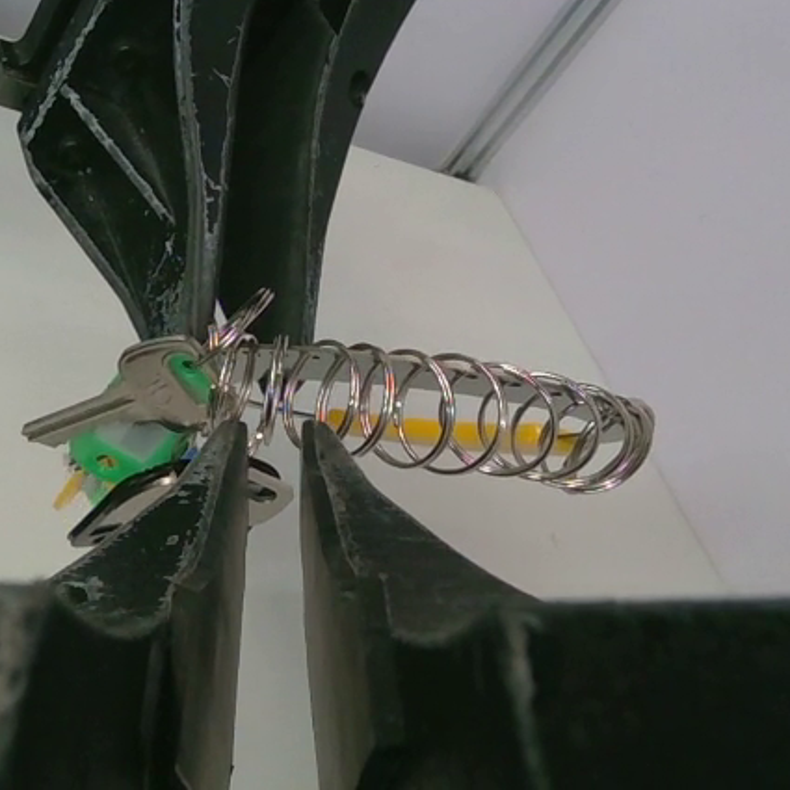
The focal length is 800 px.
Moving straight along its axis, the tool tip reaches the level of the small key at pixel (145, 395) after 2 centimetres.
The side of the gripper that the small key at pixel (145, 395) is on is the left.
